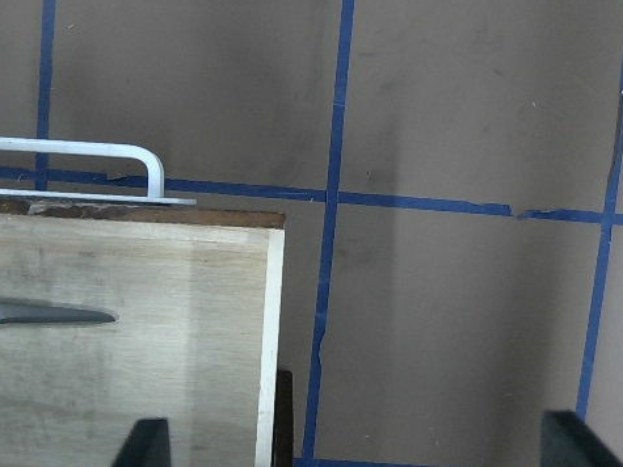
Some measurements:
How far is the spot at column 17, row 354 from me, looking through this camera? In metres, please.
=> 0.410 m
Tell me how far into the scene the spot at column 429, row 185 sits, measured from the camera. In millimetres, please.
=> 519 mm
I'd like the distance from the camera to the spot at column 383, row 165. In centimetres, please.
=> 51.6 cm
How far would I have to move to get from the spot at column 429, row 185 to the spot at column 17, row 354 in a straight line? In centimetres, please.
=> 34.0 cm
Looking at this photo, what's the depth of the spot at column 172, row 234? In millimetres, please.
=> 360 mm
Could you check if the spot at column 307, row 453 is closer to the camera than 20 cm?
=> no
